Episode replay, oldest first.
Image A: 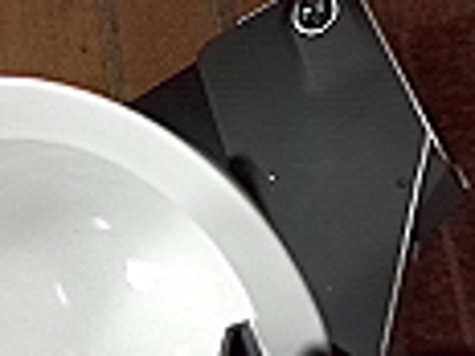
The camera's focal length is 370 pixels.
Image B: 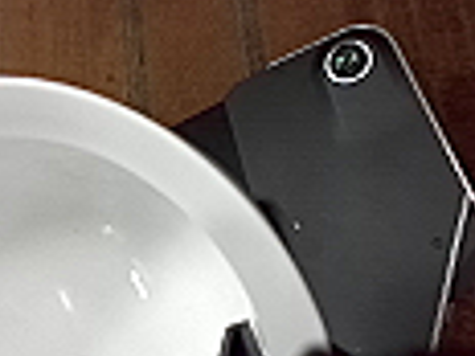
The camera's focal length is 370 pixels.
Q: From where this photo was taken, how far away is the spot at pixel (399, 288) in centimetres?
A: About 39.7 cm.
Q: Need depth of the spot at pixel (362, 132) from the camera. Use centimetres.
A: Somewhere near 43.9 cm.
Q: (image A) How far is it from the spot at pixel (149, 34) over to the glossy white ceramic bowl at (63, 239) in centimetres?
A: ~84.7 cm
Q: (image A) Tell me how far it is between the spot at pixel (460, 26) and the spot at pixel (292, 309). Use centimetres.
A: Looks like 70.7 cm.
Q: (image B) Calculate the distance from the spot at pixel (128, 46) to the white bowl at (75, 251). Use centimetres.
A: 94.3 cm or so.
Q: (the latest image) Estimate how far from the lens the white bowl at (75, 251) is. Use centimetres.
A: That's 15.0 cm.
